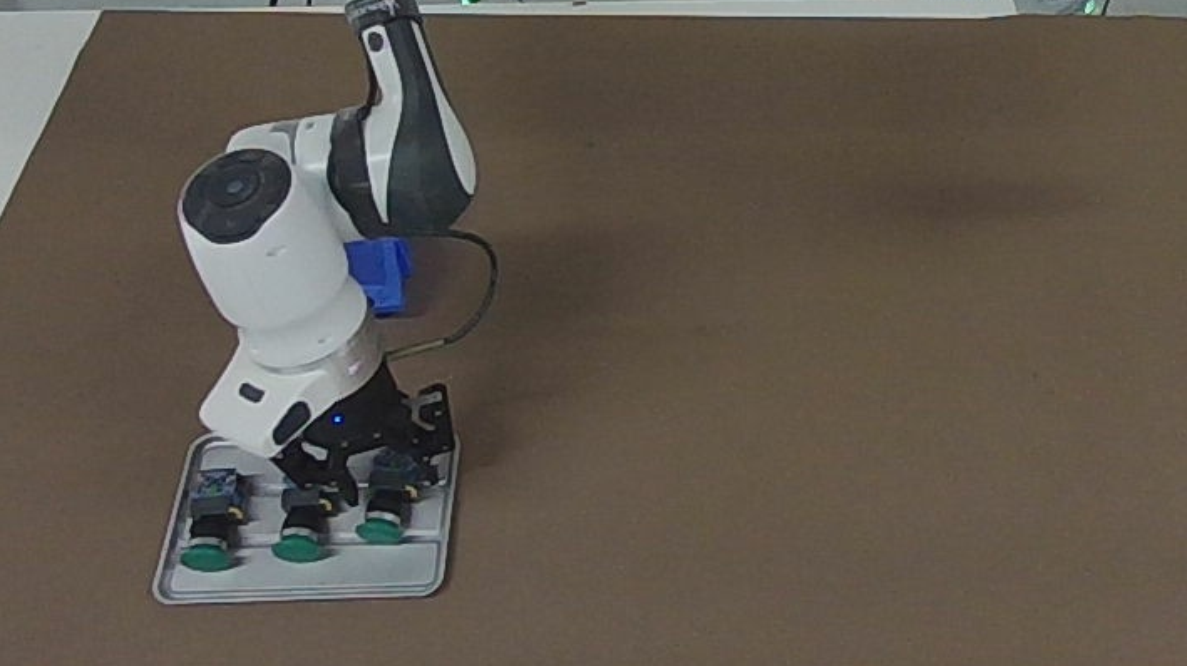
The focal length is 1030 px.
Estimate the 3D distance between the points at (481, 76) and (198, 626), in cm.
62.1
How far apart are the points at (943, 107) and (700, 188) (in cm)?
29.8
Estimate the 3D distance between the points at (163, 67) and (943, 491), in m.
0.96
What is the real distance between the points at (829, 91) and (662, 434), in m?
0.46
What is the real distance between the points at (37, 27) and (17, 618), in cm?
70.6
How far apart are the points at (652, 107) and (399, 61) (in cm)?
45.9
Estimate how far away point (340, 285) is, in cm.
69.3
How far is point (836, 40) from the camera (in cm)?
122.5
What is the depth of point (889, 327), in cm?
100.2
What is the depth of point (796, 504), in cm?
89.8
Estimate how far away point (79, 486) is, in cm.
89.8
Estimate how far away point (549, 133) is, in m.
1.14
